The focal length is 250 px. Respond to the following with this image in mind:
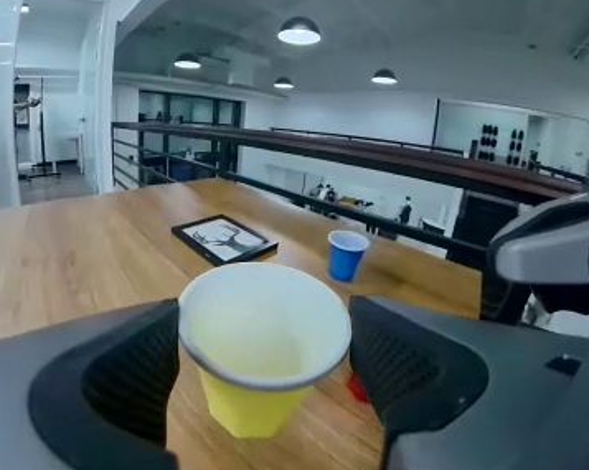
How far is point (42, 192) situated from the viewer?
237.0cm

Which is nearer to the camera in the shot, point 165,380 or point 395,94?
point 165,380

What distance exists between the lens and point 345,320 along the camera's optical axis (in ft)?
0.347

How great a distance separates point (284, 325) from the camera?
11.9 cm

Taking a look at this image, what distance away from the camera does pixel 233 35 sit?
4.284 m

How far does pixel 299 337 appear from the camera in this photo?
0.117 meters

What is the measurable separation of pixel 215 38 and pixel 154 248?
19.097 ft

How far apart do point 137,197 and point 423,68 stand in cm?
586.8

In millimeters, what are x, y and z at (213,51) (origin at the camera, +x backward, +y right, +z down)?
(-4410, -1741, -4061)

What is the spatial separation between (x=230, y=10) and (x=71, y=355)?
530.1 centimetres

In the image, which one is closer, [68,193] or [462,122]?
[68,193]

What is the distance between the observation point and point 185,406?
0.230 metres

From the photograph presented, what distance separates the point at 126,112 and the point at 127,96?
353 mm

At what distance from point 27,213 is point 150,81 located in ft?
16.917

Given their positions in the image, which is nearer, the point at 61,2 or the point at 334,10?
the point at 61,2

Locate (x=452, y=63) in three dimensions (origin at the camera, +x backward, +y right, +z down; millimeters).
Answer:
(-3904, 3321, -3232)

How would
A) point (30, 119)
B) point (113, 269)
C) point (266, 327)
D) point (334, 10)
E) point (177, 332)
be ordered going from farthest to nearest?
1. point (334, 10)
2. point (30, 119)
3. point (113, 269)
4. point (266, 327)
5. point (177, 332)

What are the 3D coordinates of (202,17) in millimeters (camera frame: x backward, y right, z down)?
(-3411, -1686, -4124)

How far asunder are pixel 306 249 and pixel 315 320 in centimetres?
46.5

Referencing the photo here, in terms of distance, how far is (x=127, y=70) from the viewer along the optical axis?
135.46 inches

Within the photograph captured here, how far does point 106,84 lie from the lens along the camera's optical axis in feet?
6.232

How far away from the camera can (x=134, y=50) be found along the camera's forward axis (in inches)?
137.35

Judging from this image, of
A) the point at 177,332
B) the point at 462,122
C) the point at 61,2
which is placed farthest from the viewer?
the point at 462,122
